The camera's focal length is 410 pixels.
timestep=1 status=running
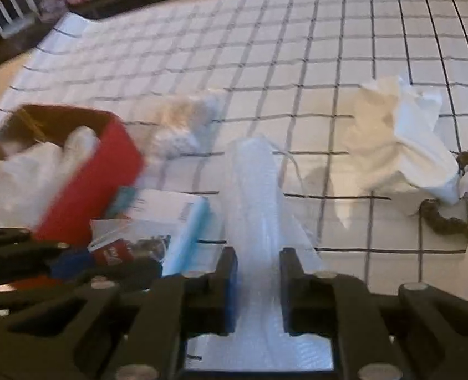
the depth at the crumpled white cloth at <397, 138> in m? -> 0.282 m
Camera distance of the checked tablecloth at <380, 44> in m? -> 0.429 m
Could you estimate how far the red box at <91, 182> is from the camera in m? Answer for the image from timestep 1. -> 0.345 m
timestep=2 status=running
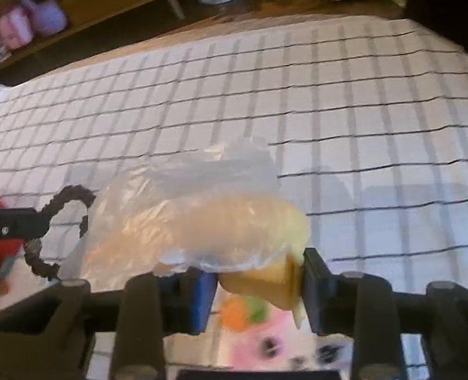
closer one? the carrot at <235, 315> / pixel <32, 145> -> the carrot at <235, 315>
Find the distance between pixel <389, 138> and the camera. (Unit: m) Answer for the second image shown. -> 0.392 m
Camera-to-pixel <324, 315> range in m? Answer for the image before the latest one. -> 0.093 m
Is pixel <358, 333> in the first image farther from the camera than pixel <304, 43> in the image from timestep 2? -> no
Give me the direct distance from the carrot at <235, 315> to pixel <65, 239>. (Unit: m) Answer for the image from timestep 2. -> 0.261 m
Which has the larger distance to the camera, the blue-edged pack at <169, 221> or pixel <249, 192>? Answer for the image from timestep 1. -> the blue-edged pack at <169, 221>
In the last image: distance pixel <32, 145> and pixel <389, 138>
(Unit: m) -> 0.484 m
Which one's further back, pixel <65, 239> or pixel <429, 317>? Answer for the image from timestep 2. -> pixel <65, 239>
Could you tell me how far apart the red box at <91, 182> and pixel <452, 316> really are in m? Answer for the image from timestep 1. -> 0.319 m
